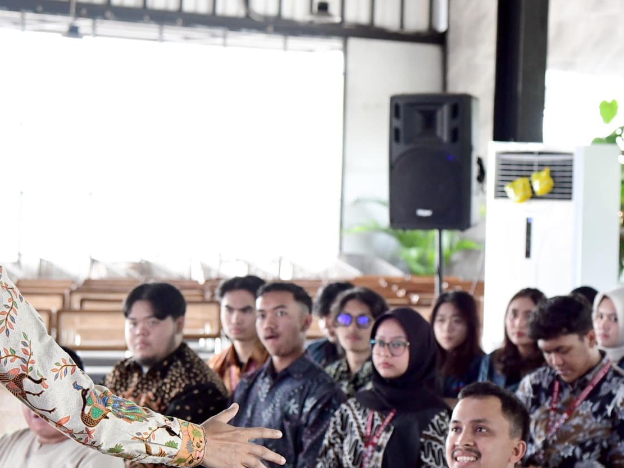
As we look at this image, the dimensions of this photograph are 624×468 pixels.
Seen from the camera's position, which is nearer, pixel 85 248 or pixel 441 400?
pixel 441 400

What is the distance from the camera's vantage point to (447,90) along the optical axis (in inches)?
779

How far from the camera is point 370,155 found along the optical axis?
62.2 feet

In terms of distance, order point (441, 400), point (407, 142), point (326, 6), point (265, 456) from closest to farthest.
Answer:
point (265, 456) < point (441, 400) < point (407, 142) < point (326, 6)

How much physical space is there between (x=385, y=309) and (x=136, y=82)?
12056 mm

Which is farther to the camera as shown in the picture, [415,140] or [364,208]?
[364,208]

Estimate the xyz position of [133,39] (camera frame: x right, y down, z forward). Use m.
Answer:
(-2.04, -2.22, 17.55)

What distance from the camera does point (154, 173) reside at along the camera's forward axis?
1798 centimetres

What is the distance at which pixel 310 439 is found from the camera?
17.6ft

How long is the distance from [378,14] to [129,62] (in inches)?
129

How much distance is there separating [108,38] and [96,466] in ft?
43.3

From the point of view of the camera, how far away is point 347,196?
18.8 metres

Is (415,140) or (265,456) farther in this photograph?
(415,140)

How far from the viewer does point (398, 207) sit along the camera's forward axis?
10.6m

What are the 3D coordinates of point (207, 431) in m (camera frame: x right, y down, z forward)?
(-0.18, 0.33, 2.57)

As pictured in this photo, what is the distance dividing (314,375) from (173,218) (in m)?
12.8

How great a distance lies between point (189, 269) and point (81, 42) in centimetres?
287

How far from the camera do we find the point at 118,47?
57.5 feet

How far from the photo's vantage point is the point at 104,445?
2448 millimetres

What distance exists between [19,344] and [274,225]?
16376 mm

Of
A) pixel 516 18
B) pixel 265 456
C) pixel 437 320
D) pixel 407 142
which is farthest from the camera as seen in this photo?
pixel 407 142

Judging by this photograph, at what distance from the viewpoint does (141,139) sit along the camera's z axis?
58.6ft

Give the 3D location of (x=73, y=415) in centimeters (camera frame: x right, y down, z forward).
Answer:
(-38, 29, 243)
